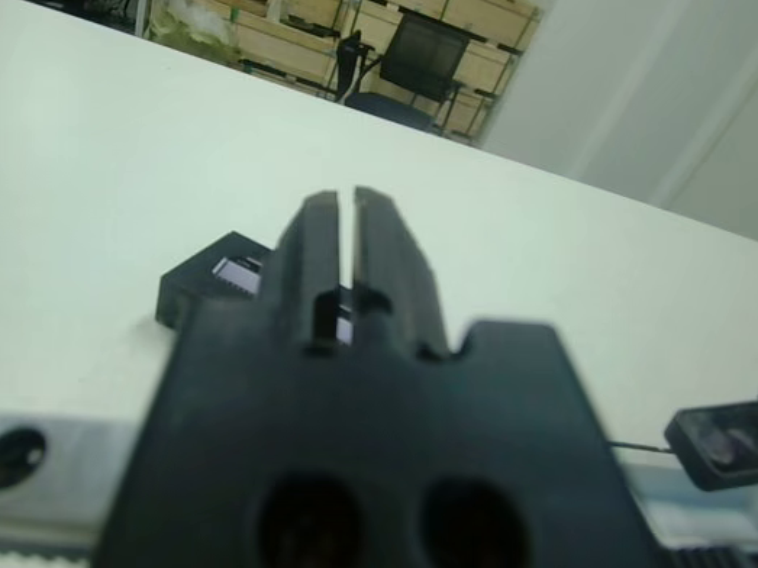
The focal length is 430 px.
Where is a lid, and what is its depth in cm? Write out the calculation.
Pixel: (218, 283)
Opposite edges: (156, 317), (266, 248)
Span in pixels = √((266 − 156)² + (317 − 248)²) = 130 px
Real span ≈ 5.8 cm
Depth = focal length × real span ÷ span in pixels = 430 × 5.8 ÷ 130 = 19.2 cm
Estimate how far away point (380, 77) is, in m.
2.543
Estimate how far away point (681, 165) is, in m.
2.554
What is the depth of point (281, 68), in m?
2.495
